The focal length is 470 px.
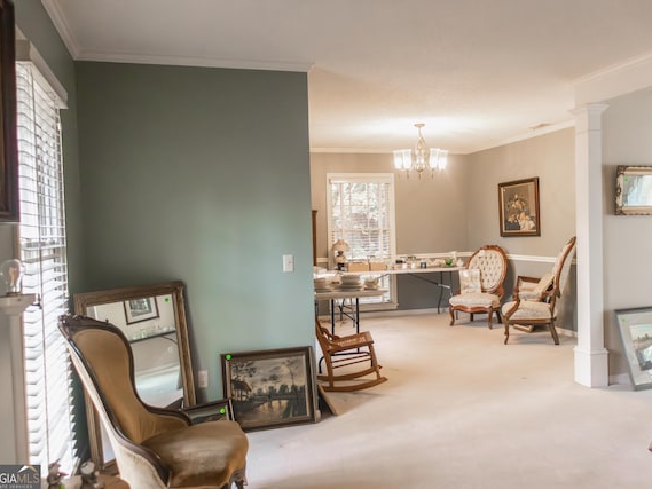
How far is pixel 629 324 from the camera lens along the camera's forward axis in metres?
3.96

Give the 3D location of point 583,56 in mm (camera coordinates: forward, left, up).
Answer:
(3375, -1855, 1352)

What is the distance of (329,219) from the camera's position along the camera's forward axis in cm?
717

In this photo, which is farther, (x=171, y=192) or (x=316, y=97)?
(x=316, y=97)

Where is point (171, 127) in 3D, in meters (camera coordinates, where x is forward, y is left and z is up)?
(3.28, 1.06, 0.80)

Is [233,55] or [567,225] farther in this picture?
[567,225]

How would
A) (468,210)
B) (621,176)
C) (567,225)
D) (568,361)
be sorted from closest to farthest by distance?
(621,176) → (568,361) → (567,225) → (468,210)

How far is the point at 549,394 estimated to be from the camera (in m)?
3.85

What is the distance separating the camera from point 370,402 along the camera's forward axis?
3.82m

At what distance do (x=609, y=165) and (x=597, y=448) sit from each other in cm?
234

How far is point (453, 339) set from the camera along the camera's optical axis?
584 cm

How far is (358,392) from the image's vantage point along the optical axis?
4078 millimetres

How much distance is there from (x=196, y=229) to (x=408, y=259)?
4.65 metres

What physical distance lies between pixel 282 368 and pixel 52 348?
5.09 ft

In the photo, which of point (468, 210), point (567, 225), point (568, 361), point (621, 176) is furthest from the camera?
point (468, 210)

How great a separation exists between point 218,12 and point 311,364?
7.78 feet

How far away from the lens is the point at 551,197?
6.06m

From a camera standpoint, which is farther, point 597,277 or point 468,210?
point 468,210

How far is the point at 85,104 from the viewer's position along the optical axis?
316cm

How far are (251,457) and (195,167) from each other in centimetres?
194

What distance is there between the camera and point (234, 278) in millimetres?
3401

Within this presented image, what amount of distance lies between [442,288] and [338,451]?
501 centimetres

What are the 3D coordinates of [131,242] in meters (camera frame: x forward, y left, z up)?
(3.25, 1.32, 0.02)
